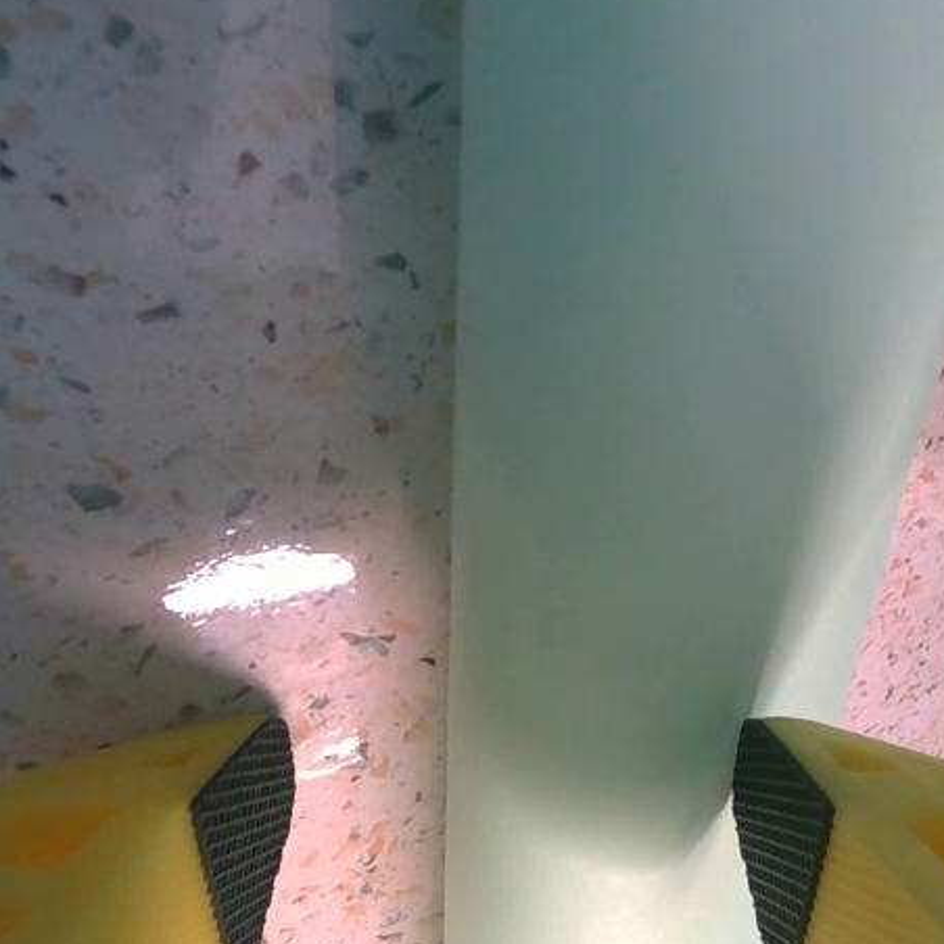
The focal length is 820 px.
Operator: To get the tool pointing straight at the mint-green paper sheet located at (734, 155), which way do I go and by how much?
Robot: right by 2.1cm, up by 6.3cm
Operator: Find the depth of the mint-green paper sheet.
Robot: approximately 7.7cm
